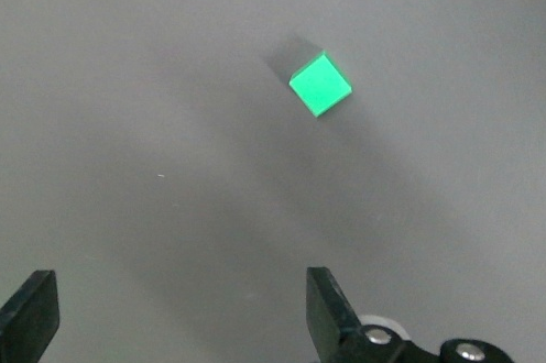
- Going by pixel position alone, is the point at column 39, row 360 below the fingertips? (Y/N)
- Y
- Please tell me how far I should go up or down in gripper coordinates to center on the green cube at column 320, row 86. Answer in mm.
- up by 86 millimeters
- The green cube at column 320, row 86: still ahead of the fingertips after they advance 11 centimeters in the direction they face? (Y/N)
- Y
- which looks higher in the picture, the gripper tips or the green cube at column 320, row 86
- the green cube at column 320, row 86
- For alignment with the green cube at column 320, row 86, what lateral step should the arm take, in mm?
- right by 97 millimeters
